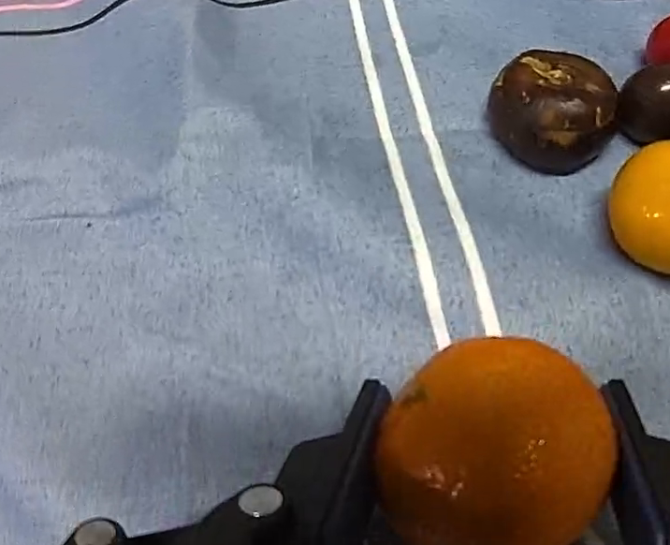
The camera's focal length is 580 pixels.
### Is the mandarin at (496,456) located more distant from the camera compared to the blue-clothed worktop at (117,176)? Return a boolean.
false

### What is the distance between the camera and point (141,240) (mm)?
166 mm

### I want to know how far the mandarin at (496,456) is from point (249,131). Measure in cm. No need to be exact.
13 cm

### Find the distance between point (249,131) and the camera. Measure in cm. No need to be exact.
18 cm

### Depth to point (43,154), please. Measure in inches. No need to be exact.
7 in

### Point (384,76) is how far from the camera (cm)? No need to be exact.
19 cm

